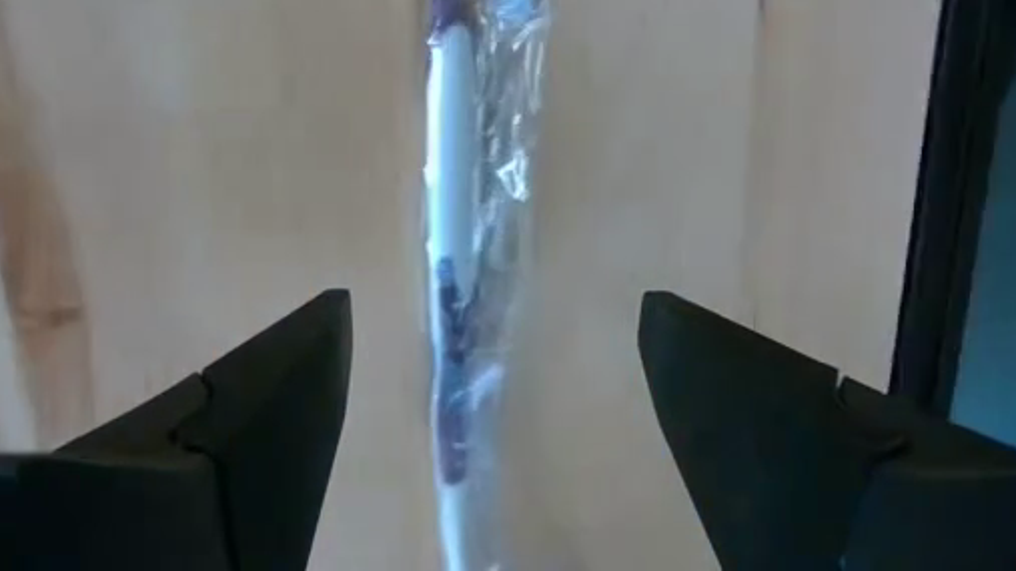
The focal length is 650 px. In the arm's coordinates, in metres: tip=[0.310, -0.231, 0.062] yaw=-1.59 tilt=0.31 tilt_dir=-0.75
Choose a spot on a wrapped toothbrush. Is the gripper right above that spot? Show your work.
Wrapped toothbrush: at (463, 273)
Where the gripper would land: (441, 275)
Offset right in the image ~ 0.006 m
Offset up in the image ~ 0.000 m
Image right, in the arm's axes = (cos(yaw), sin(yaw)) = (cos(-1.59), sin(-1.59)) = (-0.019, -1.000)
Image up, in the arm's axes = (-sin(yaw), cos(yaw)) = (1.000, -0.019)
Move = offset right * image right + offset up * image up = 0.006 * (-0.019, -1.000) + 0.000 * (1.000, -0.019) = (0.000, -0.006) m
Target = tip + move = (0.310, -0.231) + (0.000, -0.006) = (0.310, -0.237) m
Length of the move = sqrt(0.000**2 + (-0.006)**2) = 0.006 m
Lined up (within 0.02 m)? 0.006 < 0.02, so yes
